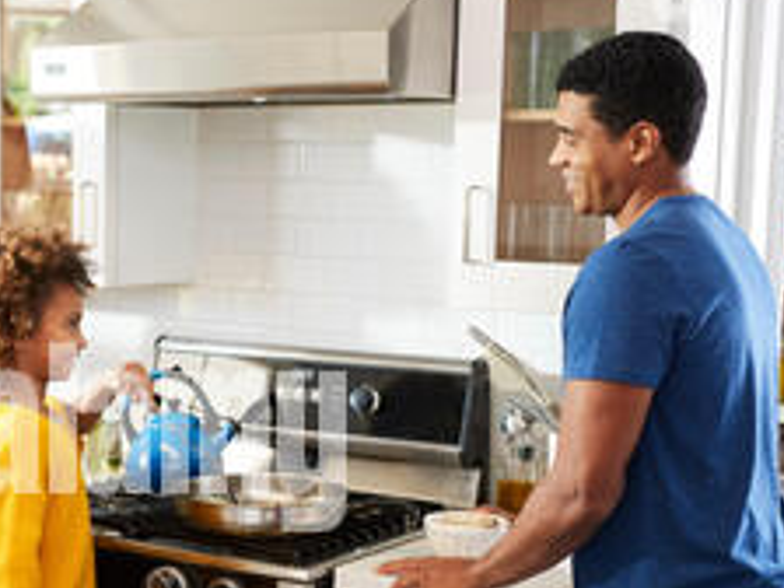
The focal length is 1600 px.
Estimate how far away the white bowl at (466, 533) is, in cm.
254.1
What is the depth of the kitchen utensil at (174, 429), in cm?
290.8
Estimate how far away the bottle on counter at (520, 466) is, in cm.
297.9
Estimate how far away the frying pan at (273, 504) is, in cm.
274.6
